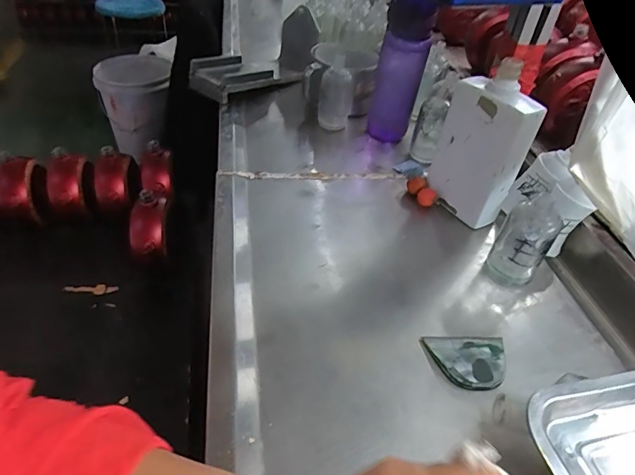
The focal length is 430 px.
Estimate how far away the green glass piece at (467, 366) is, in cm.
42.7
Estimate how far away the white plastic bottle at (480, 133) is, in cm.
57.0
